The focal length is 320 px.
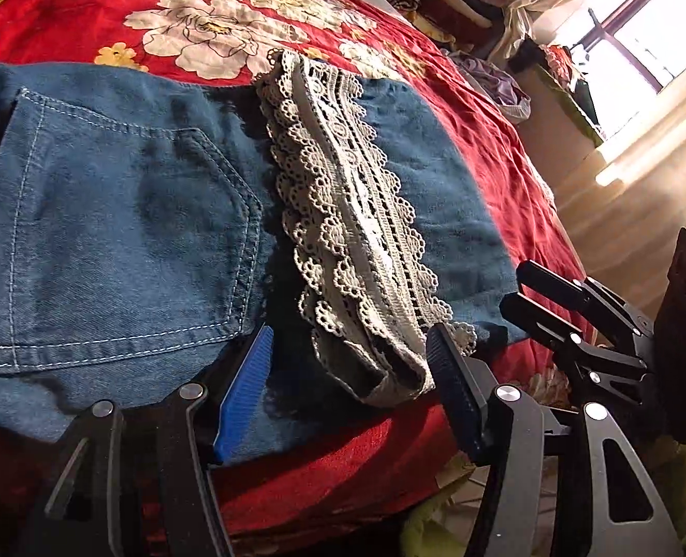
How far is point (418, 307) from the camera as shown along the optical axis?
6.03 inches

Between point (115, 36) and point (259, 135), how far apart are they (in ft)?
0.481

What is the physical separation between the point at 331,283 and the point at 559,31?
2.519 meters

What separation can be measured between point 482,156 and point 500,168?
0.112ft

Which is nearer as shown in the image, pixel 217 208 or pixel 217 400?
pixel 217 400

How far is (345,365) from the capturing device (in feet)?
0.413

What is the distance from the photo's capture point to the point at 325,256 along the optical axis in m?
0.133

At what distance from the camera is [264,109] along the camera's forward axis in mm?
151

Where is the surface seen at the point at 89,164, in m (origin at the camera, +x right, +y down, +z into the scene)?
(-0.097, -0.041, 0.087)

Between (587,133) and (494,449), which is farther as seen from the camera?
(587,133)

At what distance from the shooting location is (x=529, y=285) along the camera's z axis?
0.664 ft

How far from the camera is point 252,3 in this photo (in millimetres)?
241

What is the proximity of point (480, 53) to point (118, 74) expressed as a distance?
2050mm

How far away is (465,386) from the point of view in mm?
81

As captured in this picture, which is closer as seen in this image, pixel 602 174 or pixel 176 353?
pixel 176 353

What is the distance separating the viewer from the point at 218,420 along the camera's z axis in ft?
0.231

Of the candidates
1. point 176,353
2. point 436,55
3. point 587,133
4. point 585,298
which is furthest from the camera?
point 587,133

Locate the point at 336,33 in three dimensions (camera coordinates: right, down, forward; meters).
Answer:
(-0.009, -0.290, 0.297)

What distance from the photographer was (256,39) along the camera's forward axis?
0.203m

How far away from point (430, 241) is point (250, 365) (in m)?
0.121

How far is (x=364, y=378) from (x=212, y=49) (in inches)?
9.14

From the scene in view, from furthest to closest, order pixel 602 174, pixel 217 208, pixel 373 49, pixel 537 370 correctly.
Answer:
pixel 602 174
pixel 373 49
pixel 537 370
pixel 217 208

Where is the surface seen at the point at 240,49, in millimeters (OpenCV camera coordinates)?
(-79, -170, 185)
